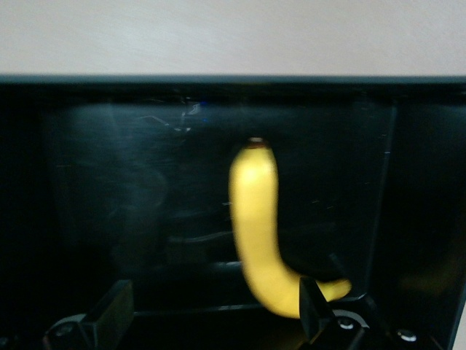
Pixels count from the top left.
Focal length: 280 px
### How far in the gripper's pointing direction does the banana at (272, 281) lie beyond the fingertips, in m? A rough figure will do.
About 0.09m along the axis.

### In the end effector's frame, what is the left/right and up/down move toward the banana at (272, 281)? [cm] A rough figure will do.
It's 4cm right and 4cm down in the gripper's frame.

